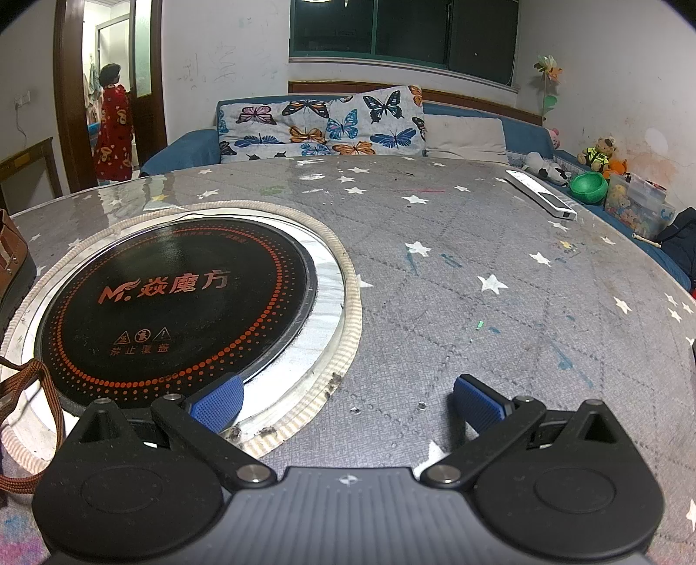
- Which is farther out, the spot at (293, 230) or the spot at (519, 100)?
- The spot at (519, 100).
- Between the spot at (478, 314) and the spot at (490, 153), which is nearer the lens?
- The spot at (478, 314).
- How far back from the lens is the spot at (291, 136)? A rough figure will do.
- 155 cm.
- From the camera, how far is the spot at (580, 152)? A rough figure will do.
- 169 cm.
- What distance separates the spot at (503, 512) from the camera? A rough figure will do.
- 4 cm.
